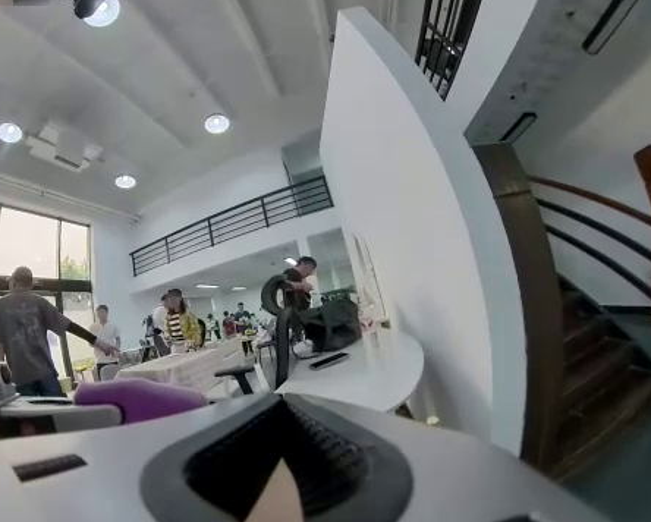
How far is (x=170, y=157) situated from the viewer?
15.928 ft

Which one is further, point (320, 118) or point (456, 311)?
point (320, 118)

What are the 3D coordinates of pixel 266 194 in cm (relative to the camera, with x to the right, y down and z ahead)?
(-131.8, -155.2, 487.8)

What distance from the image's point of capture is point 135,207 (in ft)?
16.978

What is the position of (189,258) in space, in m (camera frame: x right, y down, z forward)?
(-3.264, -0.110, 4.736)

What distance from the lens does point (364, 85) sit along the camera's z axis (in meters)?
0.784

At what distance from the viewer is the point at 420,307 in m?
0.912

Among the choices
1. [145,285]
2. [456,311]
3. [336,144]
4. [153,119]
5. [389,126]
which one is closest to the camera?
[456,311]

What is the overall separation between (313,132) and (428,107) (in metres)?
5.249

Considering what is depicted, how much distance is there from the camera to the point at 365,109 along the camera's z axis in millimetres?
895

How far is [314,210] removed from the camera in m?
4.664

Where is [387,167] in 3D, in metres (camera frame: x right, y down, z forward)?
(0.262, -0.383, 0.899)

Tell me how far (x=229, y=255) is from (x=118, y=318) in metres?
3.505

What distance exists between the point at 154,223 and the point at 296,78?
5.285 metres

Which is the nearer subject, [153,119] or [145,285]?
[153,119]

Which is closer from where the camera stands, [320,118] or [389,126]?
[389,126]

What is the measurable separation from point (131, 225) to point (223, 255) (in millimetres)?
3712

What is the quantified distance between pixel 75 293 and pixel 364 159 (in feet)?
21.268

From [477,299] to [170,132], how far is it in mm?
6415

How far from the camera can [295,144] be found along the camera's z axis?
521.1cm

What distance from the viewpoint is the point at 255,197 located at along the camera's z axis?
4.876 metres

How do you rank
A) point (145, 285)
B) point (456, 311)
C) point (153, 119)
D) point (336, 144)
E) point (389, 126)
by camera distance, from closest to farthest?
point (456, 311), point (389, 126), point (336, 144), point (153, 119), point (145, 285)

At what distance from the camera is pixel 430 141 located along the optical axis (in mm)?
515
